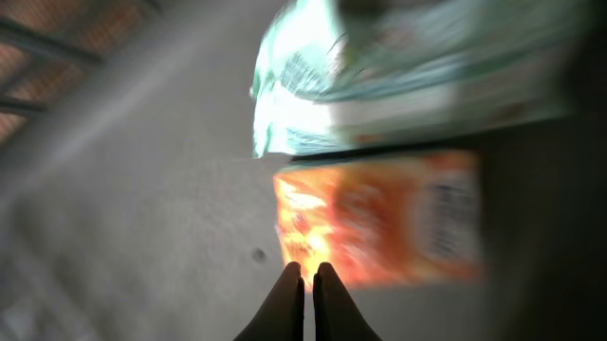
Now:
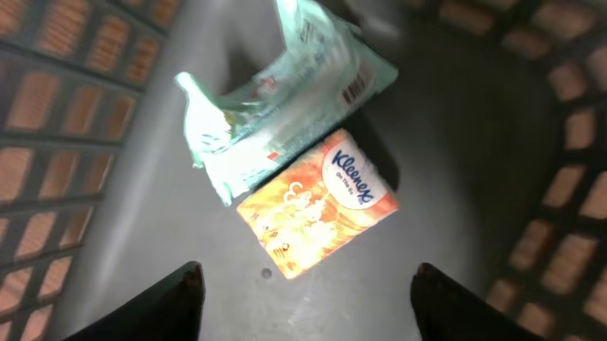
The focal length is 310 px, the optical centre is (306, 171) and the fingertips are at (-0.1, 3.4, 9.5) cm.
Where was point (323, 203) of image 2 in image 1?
[385, 227]
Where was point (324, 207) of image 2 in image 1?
[383, 232]
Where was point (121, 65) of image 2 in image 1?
out of view
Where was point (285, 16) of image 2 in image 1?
out of view
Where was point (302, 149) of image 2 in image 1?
[399, 144]
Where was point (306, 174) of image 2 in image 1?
[389, 184]
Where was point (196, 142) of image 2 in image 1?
[276, 58]
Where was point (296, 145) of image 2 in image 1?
[398, 137]
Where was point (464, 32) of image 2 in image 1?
out of view
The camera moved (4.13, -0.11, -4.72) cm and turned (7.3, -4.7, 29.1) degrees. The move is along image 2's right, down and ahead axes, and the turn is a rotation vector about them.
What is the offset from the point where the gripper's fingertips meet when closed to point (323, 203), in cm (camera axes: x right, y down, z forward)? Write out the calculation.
Match in image 1: (385, 227)
Lens distortion: small
With the camera's turn undone = (385, 227) rotated by (-7.3, 4.7, -29.1) degrees = (442, 214)
Disparity in x = 442 - 323 = 119 px
Pixels from centre = 442 - 306 = 136 px
Depth = (focal length * move right - pixels from centre * move ahead) / disparity = (310 * 4.13 - 136 * (-4.72)) / 119 = (1280.3 - (-641.92)) / 119 = 1922.22 / 119 = 16.2 cm
Right of the camera = (x - centre x) * depth / focal length = (323 - 306) * 16.2 / 310 = 0.9 cm
Down from the camera = (y - centre y) * depth / focal length = (203 - 171) * 16.2 / 310 = 1.7 cm
Offset = (right, down, depth) - fingertips = (0.9, 1.7, 16.2) - (-0.1, 3.4, 9.5) = (1.0, -1.7, 6.7) cm
Between the fingers? no
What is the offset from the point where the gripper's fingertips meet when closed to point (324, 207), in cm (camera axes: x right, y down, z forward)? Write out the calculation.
Match in image 1: (383, 232)
Lens distortion: small
With the camera's turn undone = (383, 232) rotated by (-7.3, 4.7, -29.1) degrees = (443, 220)
Disparity in x = 443 - 324 = 119 px
Pixels from centre = 443 - 306 = 137 px
Depth = (focal length * move right - pixels from centre * move ahead) / disparity = (310 * 4.13 - 137 * (-4.72)) / 119 = (1280.3 - (-646.64)) / 119 = 1926.94 / 119 = 16.2 cm
Right of the camera = (x - centre x) * depth / focal length = (324 - 306) * 16.2 / 310 = 0.9 cm
Down from the camera = (y - centre y) * depth / focal length = (207 - 171) * 16.2 / 310 = 1.9 cm
Offset = (right, down, depth) - fingertips = (0.9, 1.9, 16.2) - (-0.1, 3.4, 9.5) = (1.0, -1.5, 6.7) cm
Between the fingers? no
